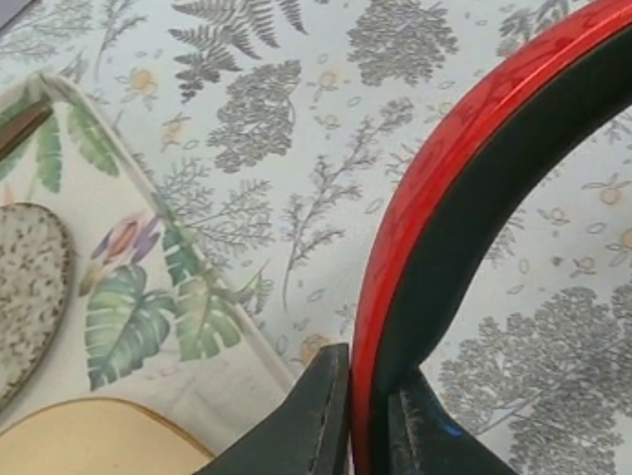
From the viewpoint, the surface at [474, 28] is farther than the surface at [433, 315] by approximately 11 in.
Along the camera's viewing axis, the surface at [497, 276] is 14 in out.
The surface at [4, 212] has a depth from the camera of 17 in.
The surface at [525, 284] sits 13 in from the camera.
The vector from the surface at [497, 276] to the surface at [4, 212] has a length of 11 in.
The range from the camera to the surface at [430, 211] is 4 in.
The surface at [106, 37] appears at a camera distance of 19 in.
